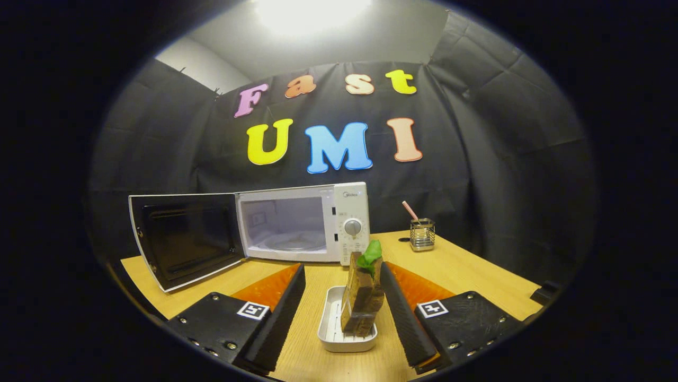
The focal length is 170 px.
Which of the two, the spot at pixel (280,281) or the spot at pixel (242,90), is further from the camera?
The spot at pixel (242,90)
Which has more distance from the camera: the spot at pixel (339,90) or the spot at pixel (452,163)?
The spot at pixel (339,90)
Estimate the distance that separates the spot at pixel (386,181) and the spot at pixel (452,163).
36.6 cm
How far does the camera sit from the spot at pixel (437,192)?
78.5 cm
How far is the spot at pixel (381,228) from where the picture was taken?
83.6 cm
